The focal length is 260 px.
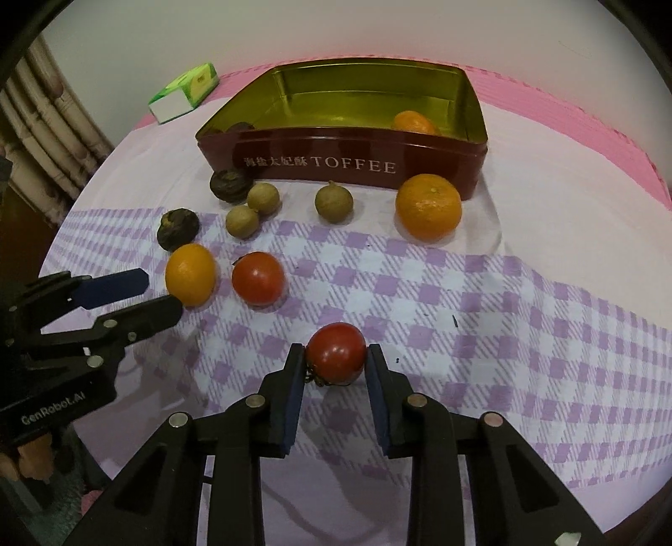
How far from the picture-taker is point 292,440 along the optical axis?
0.073 m

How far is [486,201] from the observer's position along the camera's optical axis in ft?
0.510

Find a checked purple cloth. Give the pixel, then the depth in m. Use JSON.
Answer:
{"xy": [504, 315], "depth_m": 0.117}

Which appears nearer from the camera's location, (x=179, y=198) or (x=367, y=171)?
(x=367, y=171)

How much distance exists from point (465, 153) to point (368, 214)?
0.078 metres

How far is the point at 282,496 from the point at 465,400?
112 mm

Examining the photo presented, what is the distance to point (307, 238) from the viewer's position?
0.168m

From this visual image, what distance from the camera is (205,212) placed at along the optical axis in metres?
0.200

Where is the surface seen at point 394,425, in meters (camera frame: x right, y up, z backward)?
(0.019, -0.043, -0.070)

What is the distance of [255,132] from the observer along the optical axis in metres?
0.157

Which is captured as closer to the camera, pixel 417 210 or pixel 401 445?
pixel 401 445

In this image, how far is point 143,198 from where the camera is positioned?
235mm

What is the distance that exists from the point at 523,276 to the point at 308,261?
0.135 metres

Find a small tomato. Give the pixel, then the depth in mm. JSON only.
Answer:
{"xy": [336, 353], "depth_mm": 108}

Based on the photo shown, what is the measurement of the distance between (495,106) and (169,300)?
39.2 cm

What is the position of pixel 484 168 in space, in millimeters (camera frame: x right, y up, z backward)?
(126, 98, -173)

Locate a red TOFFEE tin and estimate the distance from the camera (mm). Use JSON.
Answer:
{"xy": [336, 162], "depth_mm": 168}

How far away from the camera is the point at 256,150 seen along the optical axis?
0.567ft

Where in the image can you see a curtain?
(46, 139)

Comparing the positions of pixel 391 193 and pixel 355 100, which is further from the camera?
pixel 355 100

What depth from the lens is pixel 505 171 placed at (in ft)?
0.559
